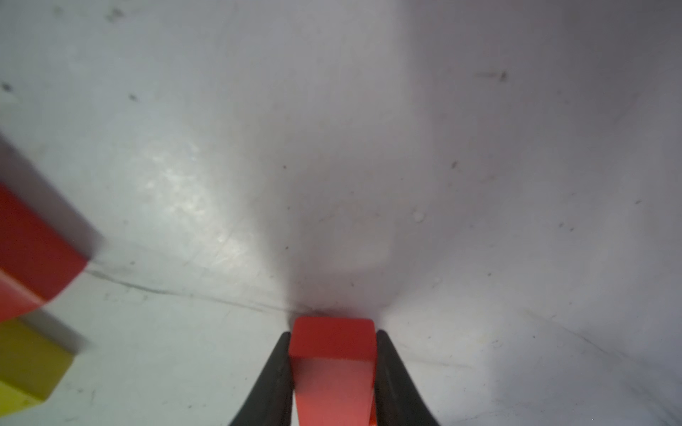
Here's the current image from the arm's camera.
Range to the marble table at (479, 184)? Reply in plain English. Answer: 0.079 m from the camera.
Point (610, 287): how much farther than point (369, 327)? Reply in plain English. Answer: About 0.039 m further away.
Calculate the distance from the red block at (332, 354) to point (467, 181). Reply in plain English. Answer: Approximately 0.070 m.
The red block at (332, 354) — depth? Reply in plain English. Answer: Roughly 0.081 m.
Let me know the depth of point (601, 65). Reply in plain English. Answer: It's roughly 0.066 m from the lens.
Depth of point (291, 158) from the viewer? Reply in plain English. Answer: That's 0.064 m.
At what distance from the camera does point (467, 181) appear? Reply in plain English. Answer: About 0.078 m.
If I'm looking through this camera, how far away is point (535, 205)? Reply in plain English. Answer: I'd say 0.088 m.
